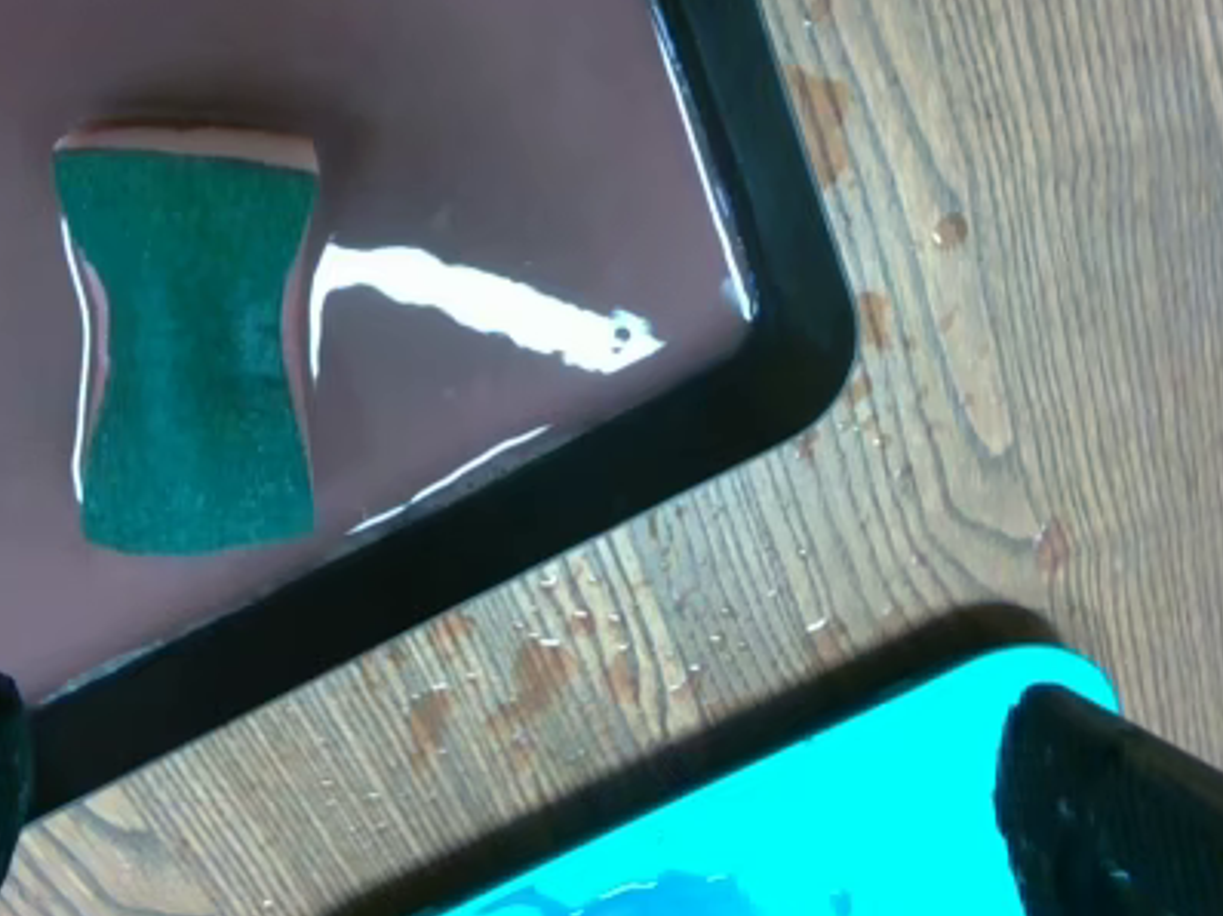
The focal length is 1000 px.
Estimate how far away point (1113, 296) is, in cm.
29.5
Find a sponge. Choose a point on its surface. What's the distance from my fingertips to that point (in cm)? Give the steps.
Where the fingertips would meet: at (505, 729), depth ~ 9.5 cm
Sponge: at (185, 201), depth ~ 20.0 cm
Forward = object depth - fingertip depth = 20.0 - 9.5 = 10.5 cm
Right of the fingertips ~ -6.5 cm
Down from the fingertips ~ -6.9 cm
Distance = sqrt(forward**2 + right**2 + down**2) = sqrt(10.5**2 + (-6.5)**2 + (-6.9)**2) = 14.1 cm
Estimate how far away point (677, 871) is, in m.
0.327
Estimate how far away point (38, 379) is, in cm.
23.4
